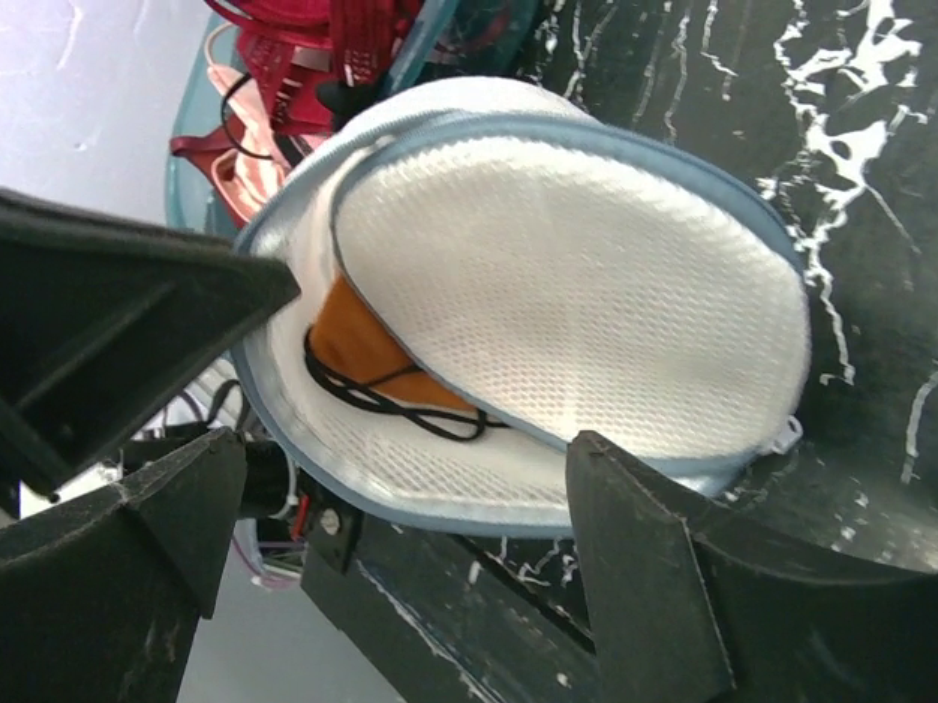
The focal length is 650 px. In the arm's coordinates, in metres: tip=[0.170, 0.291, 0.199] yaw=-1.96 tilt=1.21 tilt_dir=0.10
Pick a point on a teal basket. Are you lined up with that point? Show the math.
Teal basket: at (468, 33)
Where the gripper would land, going straight down: (758, 437)
Offset right in the picture ≈ -0.114 m
Offset up in the picture ≈ 0.213 m
Picture right, in the arm's axes = (cos(yaw), sin(yaw)) = (cos(-1.96), sin(-1.96)) = (-0.379, -0.925)
Picture up, in the arm's axes = (-sin(yaw), cos(yaw)) = (0.925, -0.379)
Move = offset right × picture right + offset up × picture up = -0.114 × (-0.379, -0.925) + 0.213 × (0.925, -0.379) = (0.240, 0.025) m
Goal = tip + move = (0.170, 0.291) + (0.240, 0.025) = (0.410, 0.316) m
Distance to move = √(0.240² + 0.025²) = 0.241 m
Lined up (within 0.02 m)? 0.241 ≥ 0.02, so no
